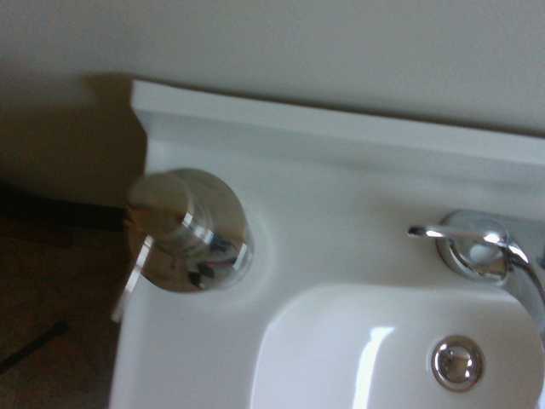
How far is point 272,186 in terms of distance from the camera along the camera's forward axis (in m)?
0.410

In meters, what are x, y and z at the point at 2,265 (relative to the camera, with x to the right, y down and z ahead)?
(-0.653, 0.158, 1.254)

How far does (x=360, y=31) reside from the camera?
0.285 metres

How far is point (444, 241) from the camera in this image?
0.400m

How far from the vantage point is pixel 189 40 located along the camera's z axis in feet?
1.029

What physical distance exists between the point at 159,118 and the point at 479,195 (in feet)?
0.835

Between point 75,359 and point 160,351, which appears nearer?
point 160,351

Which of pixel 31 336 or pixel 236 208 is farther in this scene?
pixel 31 336

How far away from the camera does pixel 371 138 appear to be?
1.171 ft

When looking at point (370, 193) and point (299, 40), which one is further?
point (370, 193)

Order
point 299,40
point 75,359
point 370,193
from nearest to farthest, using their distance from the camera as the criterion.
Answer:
point 299,40, point 370,193, point 75,359

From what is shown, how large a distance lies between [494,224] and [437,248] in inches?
1.92

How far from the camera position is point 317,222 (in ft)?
1.338

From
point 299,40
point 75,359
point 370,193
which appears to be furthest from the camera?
point 75,359

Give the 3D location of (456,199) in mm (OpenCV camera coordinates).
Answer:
(145, 0, 413)

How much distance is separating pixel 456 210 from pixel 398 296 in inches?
3.26

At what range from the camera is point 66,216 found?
3.958 ft

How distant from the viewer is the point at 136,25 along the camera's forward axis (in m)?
0.306

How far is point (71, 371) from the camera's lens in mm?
1216

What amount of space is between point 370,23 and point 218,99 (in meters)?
0.119

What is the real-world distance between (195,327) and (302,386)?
0.315ft

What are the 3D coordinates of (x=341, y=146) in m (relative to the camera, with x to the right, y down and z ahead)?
(0.048, -0.038, 0.370)

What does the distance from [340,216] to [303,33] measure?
0.162m
